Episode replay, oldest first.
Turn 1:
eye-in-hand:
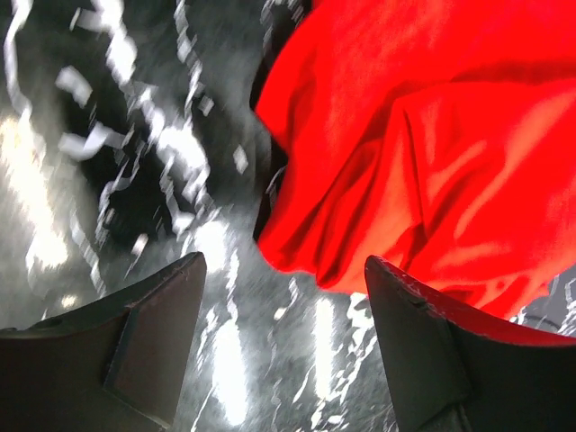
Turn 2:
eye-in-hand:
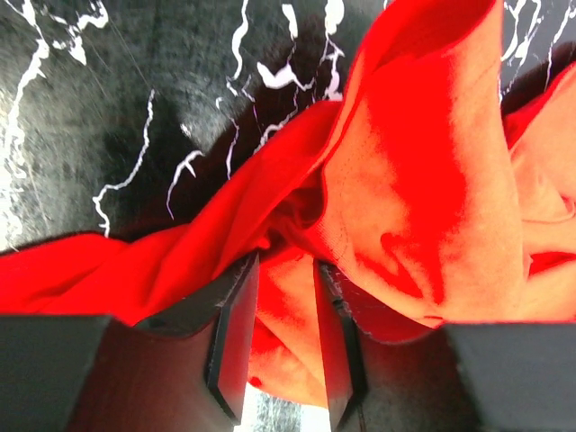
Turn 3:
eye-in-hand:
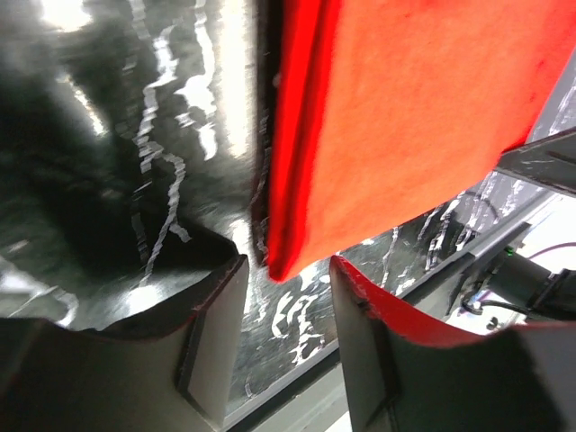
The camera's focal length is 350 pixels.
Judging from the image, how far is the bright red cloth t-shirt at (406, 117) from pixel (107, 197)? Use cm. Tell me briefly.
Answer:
13.2 centimetres
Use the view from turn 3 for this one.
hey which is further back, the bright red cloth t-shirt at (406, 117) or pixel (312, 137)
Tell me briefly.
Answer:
My answer is the bright red cloth t-shirt at (406, 117).
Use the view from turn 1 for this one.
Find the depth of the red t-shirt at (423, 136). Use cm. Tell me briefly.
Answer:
It's 16.0 centimetres away.
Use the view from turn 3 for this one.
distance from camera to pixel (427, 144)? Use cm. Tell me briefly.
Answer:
Approximately 19.2 centimetres.
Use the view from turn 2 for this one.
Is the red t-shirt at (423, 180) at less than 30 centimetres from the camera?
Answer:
yes
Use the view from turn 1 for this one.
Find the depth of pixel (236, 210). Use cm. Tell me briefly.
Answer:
About 17.0 centimetres.
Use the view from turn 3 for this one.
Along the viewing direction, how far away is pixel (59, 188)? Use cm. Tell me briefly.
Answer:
Around 9.1 centimetres.
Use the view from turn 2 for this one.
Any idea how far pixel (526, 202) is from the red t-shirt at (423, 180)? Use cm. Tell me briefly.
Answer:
Roughly 11.8 centimetres.
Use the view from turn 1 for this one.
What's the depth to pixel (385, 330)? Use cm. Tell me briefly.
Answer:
Roughly 12.0 centimetres from the viewpoint.
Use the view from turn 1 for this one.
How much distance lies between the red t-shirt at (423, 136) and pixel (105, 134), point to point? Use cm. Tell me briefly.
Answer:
About 13.5 centimetres, straight-line.
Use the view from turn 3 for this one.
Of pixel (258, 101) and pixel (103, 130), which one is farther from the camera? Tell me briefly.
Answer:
Pixel (258, 101), it's more distant.
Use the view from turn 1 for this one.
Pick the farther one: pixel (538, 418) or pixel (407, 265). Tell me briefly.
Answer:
It's pixel (407, 265).
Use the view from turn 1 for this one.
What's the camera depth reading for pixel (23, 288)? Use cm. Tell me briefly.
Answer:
Around 14.3 centimetres.
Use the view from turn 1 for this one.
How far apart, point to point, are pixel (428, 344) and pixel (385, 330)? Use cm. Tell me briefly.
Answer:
roughly 3.7 centimetres
